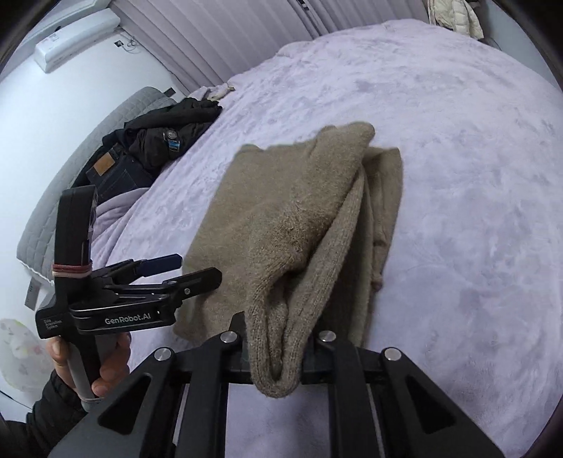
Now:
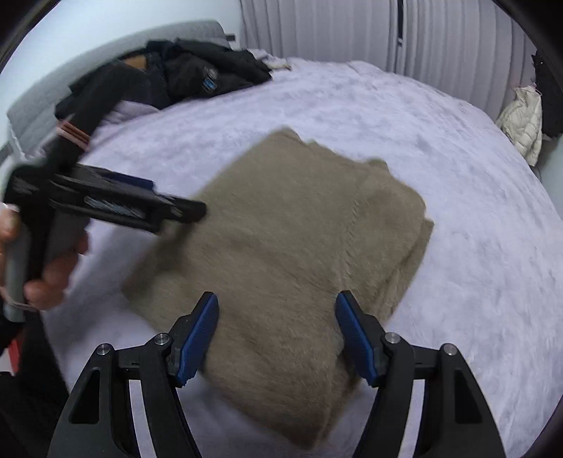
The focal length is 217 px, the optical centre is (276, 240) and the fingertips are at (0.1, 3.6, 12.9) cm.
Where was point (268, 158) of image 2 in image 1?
[236, 176]
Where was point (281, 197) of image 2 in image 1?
[254, 200]
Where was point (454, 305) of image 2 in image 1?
[451, 208]
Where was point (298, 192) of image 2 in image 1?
[266, 189]
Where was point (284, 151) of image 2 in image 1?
[245, 164]
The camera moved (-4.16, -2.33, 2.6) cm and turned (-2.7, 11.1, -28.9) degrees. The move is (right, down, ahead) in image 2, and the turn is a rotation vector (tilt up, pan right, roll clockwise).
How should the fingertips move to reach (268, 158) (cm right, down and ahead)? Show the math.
In image 1: (236, 176)
Lens distortion: small
With the camera's turn undone = (236, 176) rotated by (2.7, -11.1, 28.9) degrees = (233, 139)
Disparity in x = 233 - 268 = -35 px
Pixels from centre = 233 - 276 = -43 px
Depth = (focal length · move right - pixels from centre · move ahead) / disparity = (217 · (-4.16) - (-43) · 2.6) / (-35) = (-902.72 - (-111.8)) / (-35) = -790.92 / (-35) = 22.6 cm
Right of the camera ≈ -0.8 cm
Down from the camera ≈ -9.0 cm
From the fingertips = (right, down, depth) - fingertips = (-0.8, -9.0, 22.6) - (0.1, 3.6, 12.9) = (-0.9, -12.6, 9.7) cm
Between the fingers? no
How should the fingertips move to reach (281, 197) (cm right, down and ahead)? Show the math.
In image 1: (254, 200)
Lens distortion: small
With the camera's turn undone = (254, 200) rotated by (2.7, -11.1, 28.9) degrees = (238, 172)
Disparity in x = 238 - 281 = -43 px
Pixels from centre = 238 - 276 = -38 px
Depth = (focal length · move right - pixels from centre · move ahead) / disparity = (217 · (-4.16) - (-38) · 2.6) / (-43) = (-902.72 - (-98.8)) / (-43) = -803.92 / (-43) = 18.7 cm
Right of the camera = (x - centre x) · depth / focal length = (281 - 276) · 18.7 / 217 = 0.4 cm
Down from the camera = (y - centre y) · depth / focal length = (197 - 240) · 18.7 / 217 = -3.7 cm
From the fingertips = (right, down, depth) - fingertips = (0.4, -3.7, 18.7) - (0.1, 3.6, 12.9) = (0.3, -7.3, 5.8) cm
Between the fingers? no
